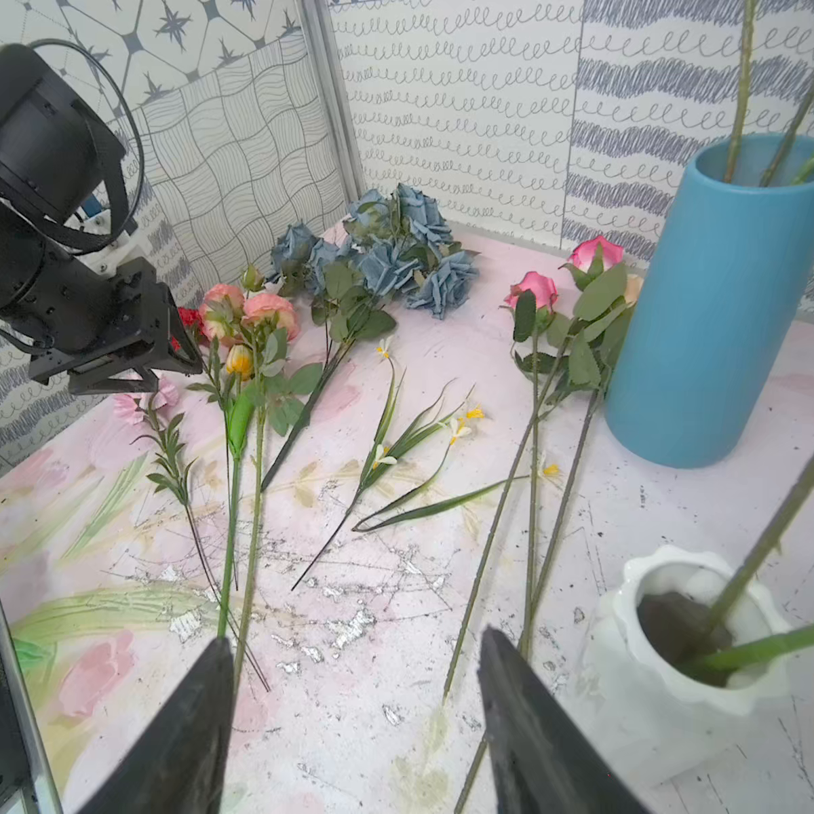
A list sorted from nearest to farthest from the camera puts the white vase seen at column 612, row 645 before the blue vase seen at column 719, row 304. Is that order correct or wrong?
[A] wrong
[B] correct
B
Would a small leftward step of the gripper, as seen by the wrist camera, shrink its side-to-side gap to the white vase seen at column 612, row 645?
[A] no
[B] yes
A
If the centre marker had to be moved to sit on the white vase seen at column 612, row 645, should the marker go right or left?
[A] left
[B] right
B
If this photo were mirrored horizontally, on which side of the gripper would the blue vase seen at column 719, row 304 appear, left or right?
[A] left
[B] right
A
